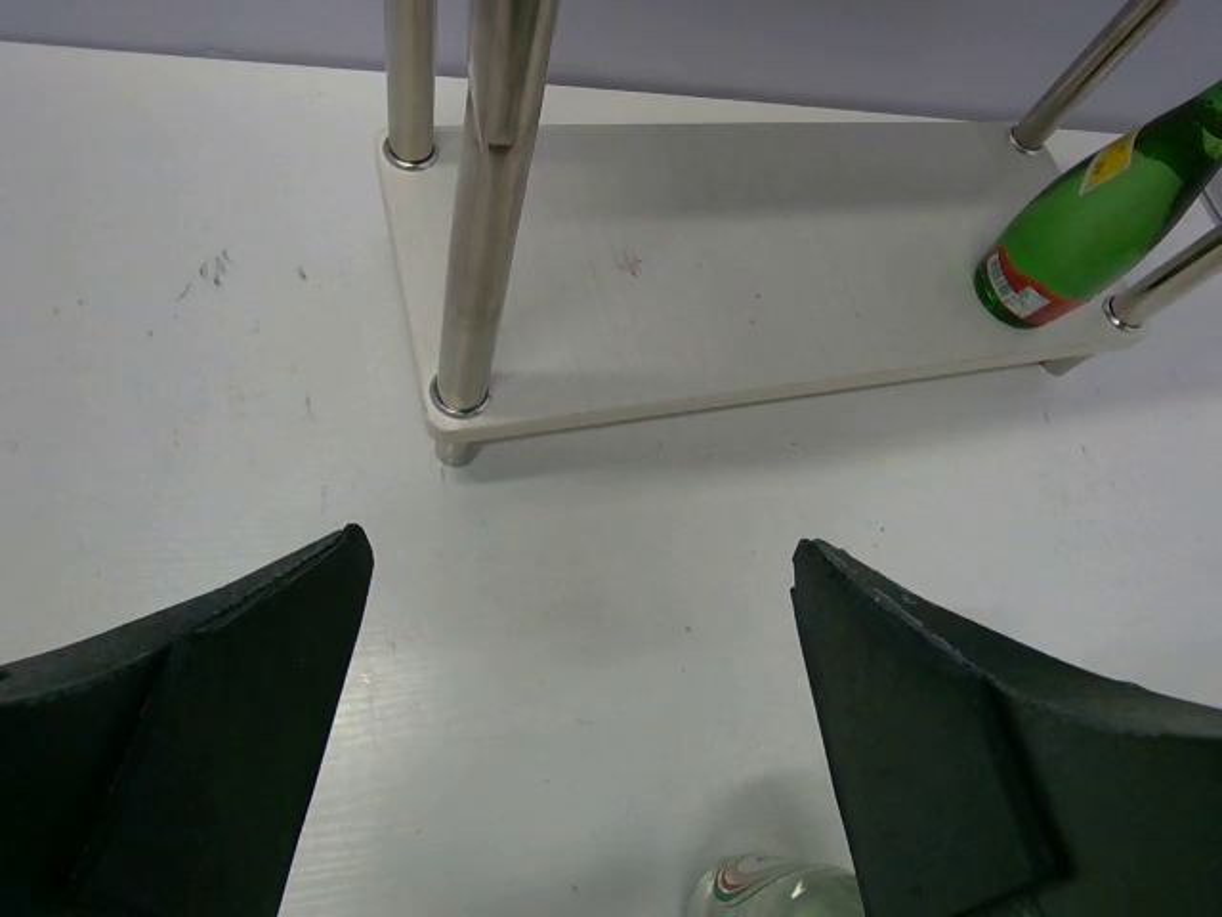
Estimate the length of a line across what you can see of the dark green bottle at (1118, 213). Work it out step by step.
Real size ~ 6.5 cm
Endpoints: (1079, 163), (1149, 253)
Size in pixels = sqrt((1149 - 1079)**2 + (253 - 163)**2) = 114 px
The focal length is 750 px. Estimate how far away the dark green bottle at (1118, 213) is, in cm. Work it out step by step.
Distance = focal length * real size / size in pixels = 750 * 6.5 / 114 = 42.8 cm
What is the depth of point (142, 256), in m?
0.430
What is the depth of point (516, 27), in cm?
18.6
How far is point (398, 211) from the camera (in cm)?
40.6
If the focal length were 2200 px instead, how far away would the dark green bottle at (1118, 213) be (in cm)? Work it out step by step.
Distance = focal length * real size / size in pixels = 2200 * 6.5 / 114 = 125.4 cm
